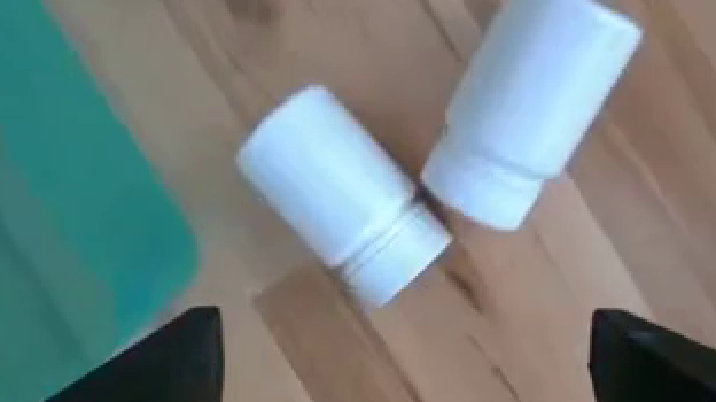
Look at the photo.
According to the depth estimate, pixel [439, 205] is 26.3 cm from the camera.
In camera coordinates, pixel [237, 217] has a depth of 29.0 cm.
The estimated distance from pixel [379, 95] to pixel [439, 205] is 4.4 cm.
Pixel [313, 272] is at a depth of 28.4 cm.
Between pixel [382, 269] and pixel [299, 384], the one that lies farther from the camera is pixel [299, 384].
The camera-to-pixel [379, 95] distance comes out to 26.2 cm.
